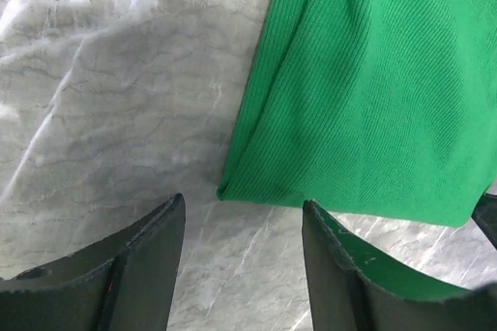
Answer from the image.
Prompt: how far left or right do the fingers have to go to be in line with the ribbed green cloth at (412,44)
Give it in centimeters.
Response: 7.3 centimetres to the right

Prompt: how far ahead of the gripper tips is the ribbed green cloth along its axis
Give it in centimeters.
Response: 6.4 centimetres

